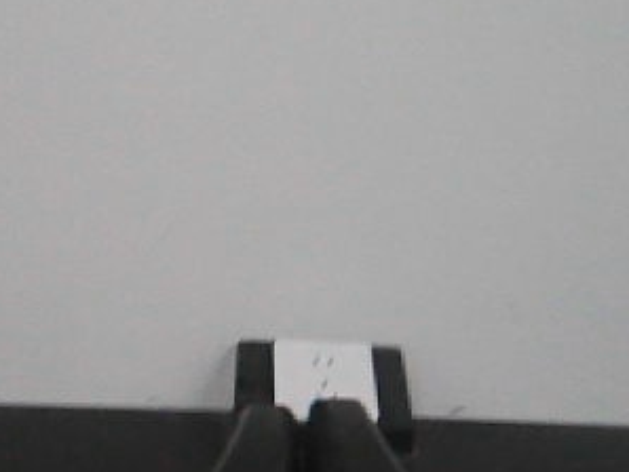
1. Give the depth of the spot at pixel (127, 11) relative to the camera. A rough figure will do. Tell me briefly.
In camera coordinates, the spot at pixel (127, 11) has a depth of 83 cm.
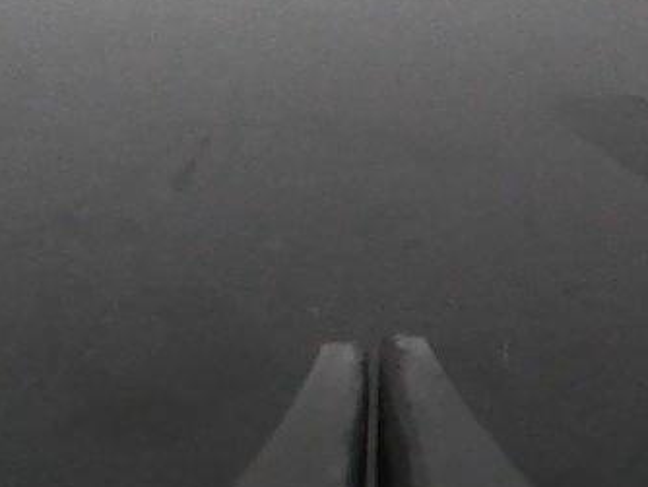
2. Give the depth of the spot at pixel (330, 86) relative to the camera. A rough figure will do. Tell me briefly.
In camera coordinates, the spot at pixel (330, 86) has a depth of 56 cm.
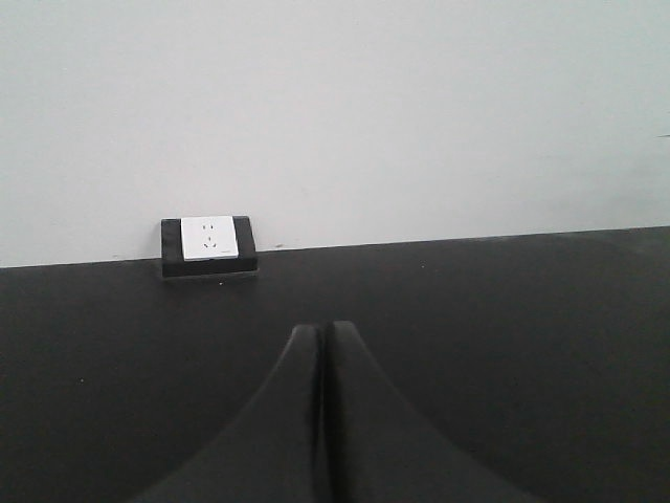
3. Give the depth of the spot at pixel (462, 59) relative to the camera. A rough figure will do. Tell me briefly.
In camera coordinates, the spot at pixel (462, 59) has a depth of 89 cm.
